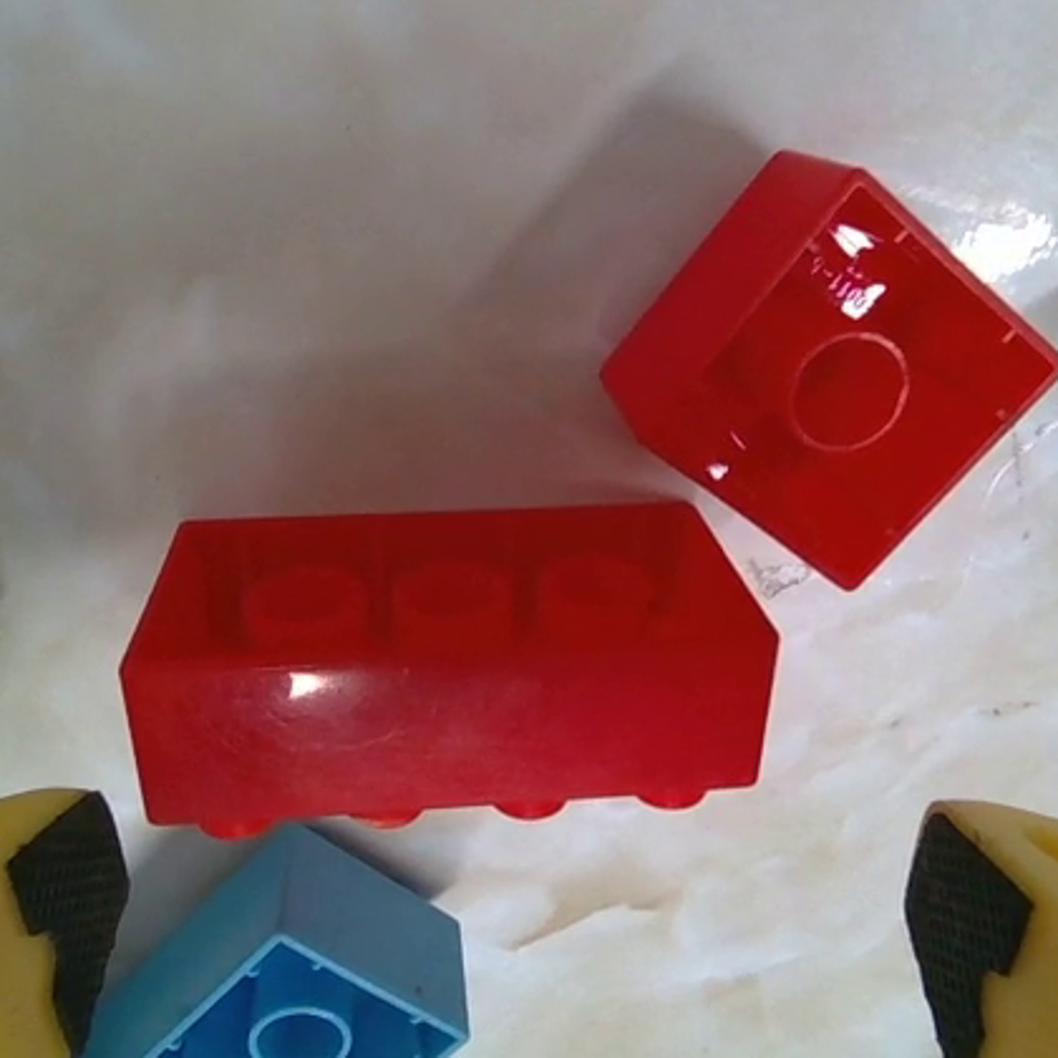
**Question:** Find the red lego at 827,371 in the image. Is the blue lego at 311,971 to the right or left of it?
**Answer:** left

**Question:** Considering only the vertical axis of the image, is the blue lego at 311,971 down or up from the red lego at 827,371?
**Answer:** down

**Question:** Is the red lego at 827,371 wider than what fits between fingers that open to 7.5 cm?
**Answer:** No.

